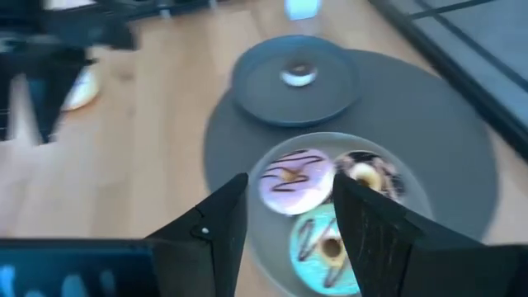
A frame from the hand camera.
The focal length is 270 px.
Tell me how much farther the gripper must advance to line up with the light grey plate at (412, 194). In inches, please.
Approx. 6.2 in.
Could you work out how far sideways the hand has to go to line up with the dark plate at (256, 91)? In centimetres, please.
2.2 cm to the left.
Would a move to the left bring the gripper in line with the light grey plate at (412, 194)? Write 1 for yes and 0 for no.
0
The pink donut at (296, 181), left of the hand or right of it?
Right.
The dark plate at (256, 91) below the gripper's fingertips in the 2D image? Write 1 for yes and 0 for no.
0.
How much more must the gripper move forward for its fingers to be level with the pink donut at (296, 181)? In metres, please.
Approx. 0.145 m.
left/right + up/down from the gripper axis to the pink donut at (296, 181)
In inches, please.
0.9 in to the right, 2.7 in down.
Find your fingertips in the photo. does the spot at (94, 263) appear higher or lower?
Lower.
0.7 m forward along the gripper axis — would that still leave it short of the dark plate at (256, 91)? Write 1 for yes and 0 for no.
0
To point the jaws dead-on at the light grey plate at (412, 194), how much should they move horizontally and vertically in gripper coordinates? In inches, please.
5.9 in to the right, 3.6 in down.
